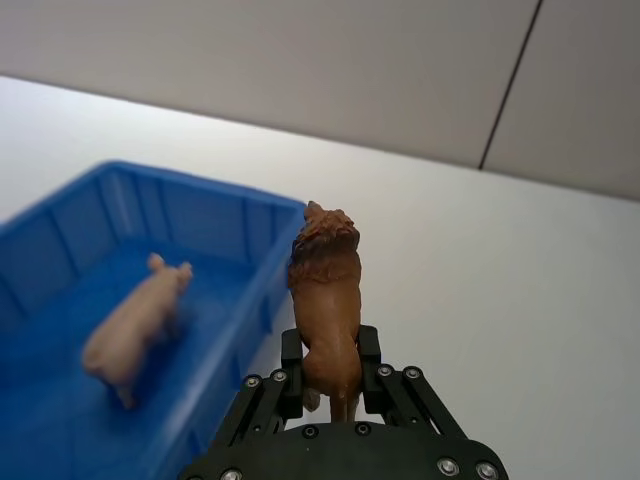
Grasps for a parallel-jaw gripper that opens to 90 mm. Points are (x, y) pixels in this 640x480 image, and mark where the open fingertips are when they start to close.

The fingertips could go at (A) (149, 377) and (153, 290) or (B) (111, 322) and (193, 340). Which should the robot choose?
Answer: B

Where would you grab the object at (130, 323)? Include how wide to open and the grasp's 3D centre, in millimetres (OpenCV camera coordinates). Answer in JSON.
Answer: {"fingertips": [[74, 363], [176, 373]], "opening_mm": 61, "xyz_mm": [-114, 76, 231]}

